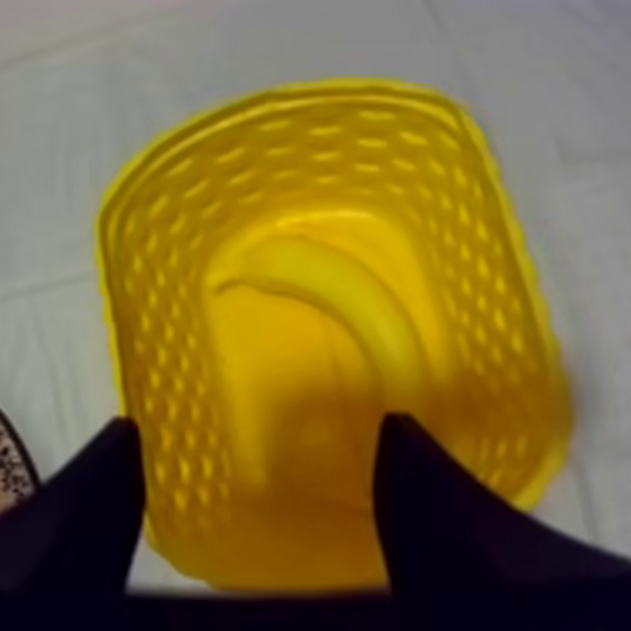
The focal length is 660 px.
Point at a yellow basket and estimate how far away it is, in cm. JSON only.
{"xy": [326, 302], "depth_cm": 37.2}
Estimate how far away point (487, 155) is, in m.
0.279
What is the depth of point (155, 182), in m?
0.305
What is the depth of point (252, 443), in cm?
35.5
